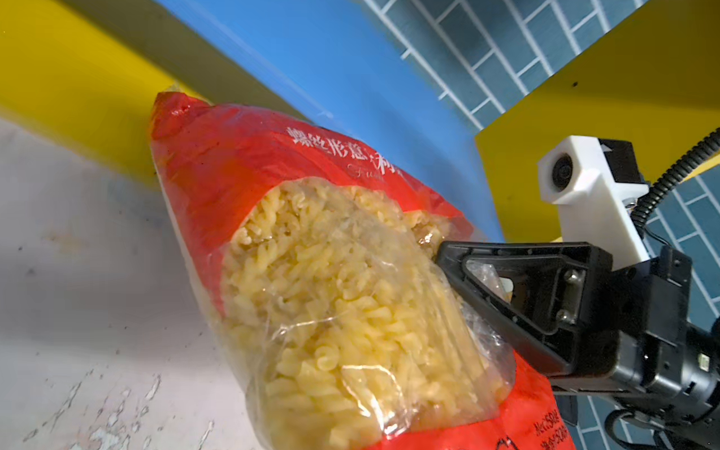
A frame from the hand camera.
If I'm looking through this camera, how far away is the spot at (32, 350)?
approx. 21.0 cm
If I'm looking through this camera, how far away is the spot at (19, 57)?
approx. 28.3 cm
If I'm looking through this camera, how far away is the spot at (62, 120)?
approx. 28.2 cm
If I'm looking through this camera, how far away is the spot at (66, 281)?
approx. 24.0 cm
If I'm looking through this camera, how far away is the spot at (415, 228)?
approx. 18.8 cm
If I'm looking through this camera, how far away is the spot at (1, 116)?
approx. 26.3 cm
